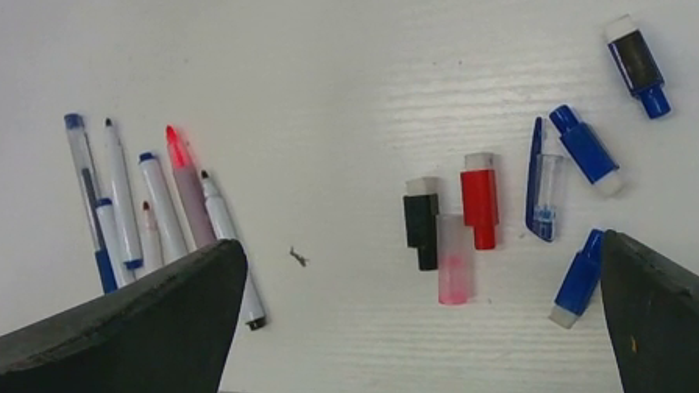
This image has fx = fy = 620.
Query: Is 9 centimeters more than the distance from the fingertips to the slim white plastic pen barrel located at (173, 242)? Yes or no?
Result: No
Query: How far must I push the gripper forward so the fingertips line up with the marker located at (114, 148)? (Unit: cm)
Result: Roughly 15.6 centimeters
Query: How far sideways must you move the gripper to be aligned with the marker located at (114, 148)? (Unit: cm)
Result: Left: 18.1 centimeters
